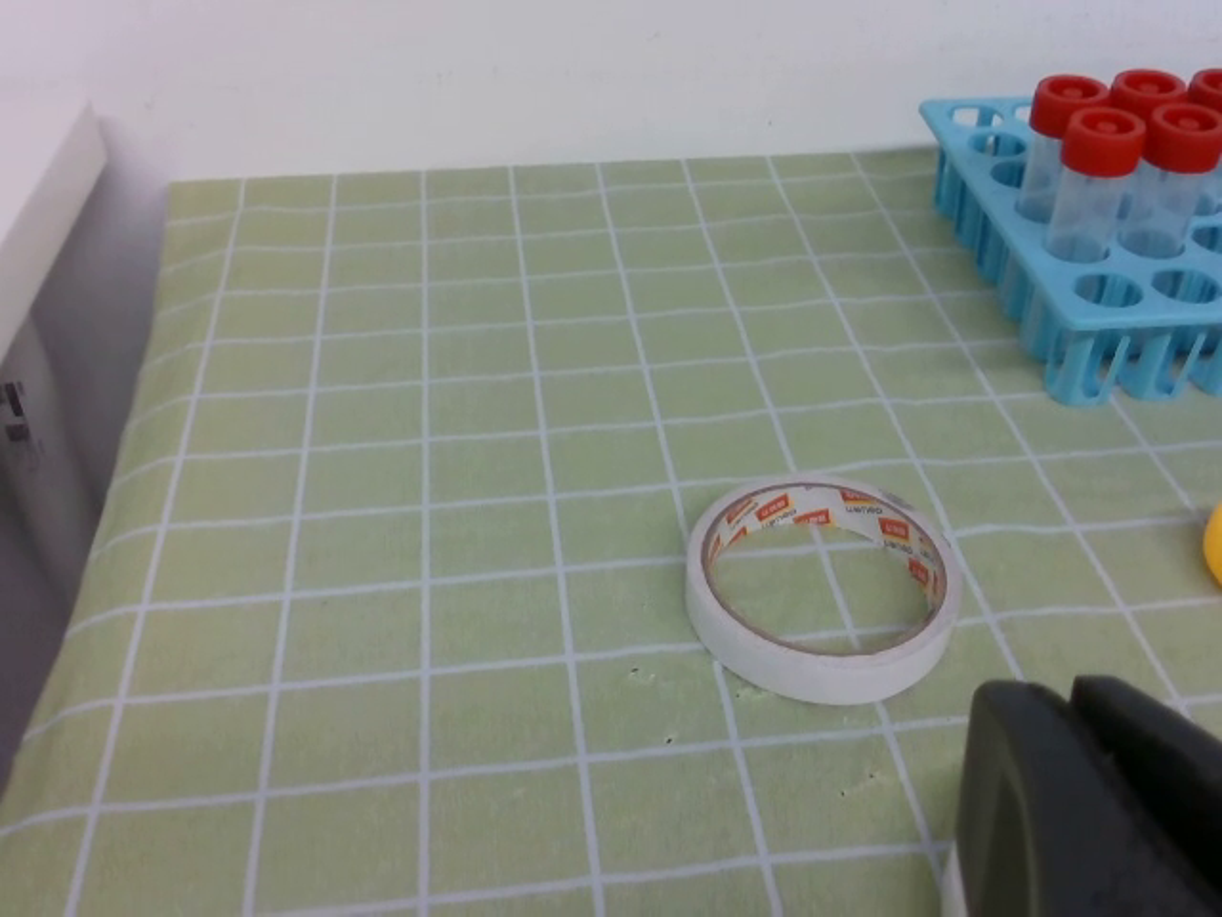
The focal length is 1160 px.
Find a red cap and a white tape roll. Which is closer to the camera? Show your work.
Red cap: pixel (1104, 138), depth ≈ 48.2 cm
White tape roll: pixel (774, 663), depth ≈ 39.2 cm
Comparison: 39.2 < 48.2
Closer to the camera: white tape roll
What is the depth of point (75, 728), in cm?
38.7
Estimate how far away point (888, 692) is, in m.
0.396
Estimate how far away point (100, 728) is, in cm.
38.7
